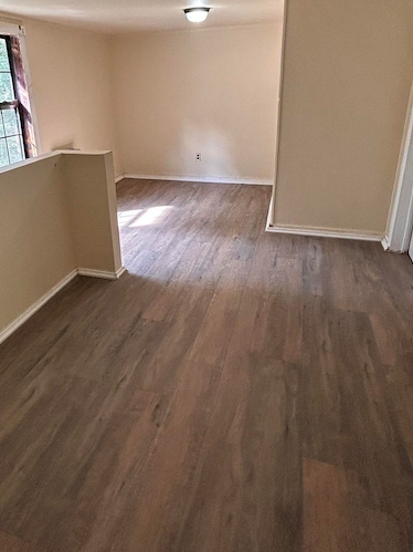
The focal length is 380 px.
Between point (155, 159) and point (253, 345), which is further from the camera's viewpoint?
point (155, 159)

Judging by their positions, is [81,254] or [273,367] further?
[81,254]

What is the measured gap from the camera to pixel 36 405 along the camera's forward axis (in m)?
1.99

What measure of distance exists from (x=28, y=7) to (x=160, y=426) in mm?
3567

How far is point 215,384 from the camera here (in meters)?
2.19

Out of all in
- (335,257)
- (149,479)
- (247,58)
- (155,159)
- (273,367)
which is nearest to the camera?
(149,479)

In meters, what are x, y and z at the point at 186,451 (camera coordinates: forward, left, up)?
(1.82, 0.11, -0.76)

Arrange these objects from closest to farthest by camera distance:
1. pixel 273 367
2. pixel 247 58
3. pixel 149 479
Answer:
pixel 149 479
pixel 273 367
pixel 247 58

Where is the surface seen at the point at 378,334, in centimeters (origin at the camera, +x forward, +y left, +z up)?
(263, -104, -33)

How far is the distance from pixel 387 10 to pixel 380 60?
0.37 m

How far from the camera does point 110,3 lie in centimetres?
303

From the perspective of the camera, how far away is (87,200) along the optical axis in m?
2.85

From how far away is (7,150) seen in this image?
3660mm

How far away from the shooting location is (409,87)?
330 centimetres

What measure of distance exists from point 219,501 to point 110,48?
5.87 m

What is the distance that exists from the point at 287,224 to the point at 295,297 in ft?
4.36

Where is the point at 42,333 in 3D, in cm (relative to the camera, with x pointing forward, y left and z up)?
(250, 110, -37)

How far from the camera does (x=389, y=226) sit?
3788 millimetres

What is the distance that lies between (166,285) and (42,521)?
1808 millimetres

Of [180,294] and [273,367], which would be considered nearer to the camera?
[273,367]

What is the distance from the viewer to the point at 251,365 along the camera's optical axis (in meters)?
2.32

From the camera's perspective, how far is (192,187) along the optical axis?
5711mm

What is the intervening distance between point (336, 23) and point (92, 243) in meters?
2.77
